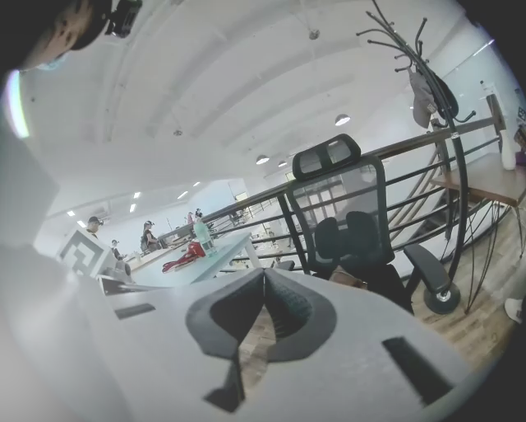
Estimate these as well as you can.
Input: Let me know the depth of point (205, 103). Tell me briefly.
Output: Looks like 2.34 metres.
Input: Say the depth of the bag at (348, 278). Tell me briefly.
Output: Maybe 0.42 metres.
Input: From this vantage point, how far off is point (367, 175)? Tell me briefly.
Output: 0.46 metres.
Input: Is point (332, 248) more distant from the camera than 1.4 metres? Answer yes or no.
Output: No
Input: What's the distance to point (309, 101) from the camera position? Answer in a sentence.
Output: It's about 3.09 metres away.
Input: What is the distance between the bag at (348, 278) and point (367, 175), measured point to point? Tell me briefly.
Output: Somewhere around 0.47 metres.
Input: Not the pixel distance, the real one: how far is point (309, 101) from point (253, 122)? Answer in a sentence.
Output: They're about 1.97 metres apart.
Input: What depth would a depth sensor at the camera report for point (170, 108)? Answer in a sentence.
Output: I'd estimate 1.91 metres.
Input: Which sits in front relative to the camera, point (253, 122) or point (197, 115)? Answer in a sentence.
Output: It looks like point (197, 115) is nearer.
